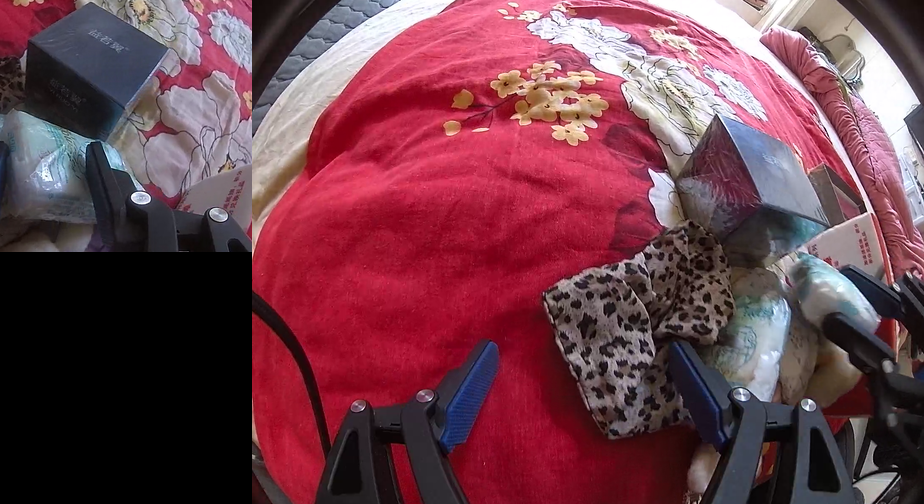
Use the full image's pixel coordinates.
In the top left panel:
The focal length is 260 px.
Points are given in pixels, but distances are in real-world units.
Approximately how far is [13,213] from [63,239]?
32 mm

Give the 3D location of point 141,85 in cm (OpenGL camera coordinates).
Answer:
(1.0, 2.3, -15.4)

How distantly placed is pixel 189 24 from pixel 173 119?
143 millimetres

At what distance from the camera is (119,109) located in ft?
0.47

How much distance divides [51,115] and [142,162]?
0.255 ft

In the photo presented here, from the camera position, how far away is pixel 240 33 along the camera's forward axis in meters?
0.34

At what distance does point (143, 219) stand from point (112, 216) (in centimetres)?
1.0

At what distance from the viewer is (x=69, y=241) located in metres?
0.12

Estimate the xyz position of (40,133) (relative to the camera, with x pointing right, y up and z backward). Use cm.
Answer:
(-4.0, -0.4, -11.8)

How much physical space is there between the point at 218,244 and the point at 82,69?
0.12 m

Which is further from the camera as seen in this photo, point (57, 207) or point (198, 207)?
point (198, 207)

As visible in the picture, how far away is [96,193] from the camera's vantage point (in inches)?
3.85

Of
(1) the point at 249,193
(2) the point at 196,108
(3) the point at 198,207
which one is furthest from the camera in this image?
(2) the point at 196,108

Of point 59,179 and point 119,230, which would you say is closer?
point 119,230

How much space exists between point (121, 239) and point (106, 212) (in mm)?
14

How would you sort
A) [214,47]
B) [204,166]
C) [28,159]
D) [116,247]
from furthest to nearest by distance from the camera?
[214,47] > [204,166] > [28,159] > [116,247]

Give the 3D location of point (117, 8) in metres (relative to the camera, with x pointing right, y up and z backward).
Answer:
(-0.005, 0.125, -0.264)

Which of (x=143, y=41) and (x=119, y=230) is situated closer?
(x=119, y=230)

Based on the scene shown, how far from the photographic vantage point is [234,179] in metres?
0.15

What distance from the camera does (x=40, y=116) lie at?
0.19 meters

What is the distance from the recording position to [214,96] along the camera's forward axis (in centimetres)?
25.3

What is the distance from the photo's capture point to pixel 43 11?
23.4cm

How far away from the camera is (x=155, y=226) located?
0.07 metres
